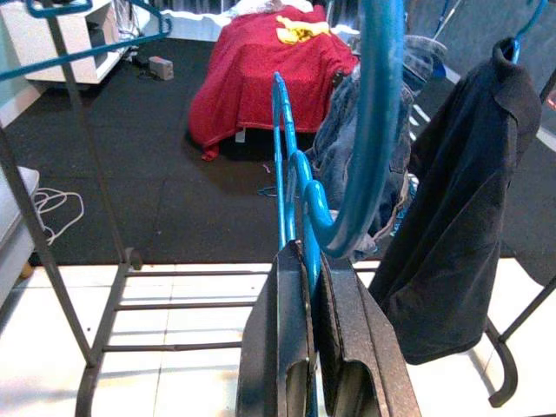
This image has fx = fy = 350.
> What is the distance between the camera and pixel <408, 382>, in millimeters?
That's 65 mm.
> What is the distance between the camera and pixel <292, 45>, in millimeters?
That's 1536 mm.
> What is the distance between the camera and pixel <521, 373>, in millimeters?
That's 1027 mm.
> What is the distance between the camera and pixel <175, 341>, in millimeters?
That's 964 mm.
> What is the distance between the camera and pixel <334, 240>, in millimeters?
That's 63 mm.
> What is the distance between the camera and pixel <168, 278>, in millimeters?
That's 1118 mm.
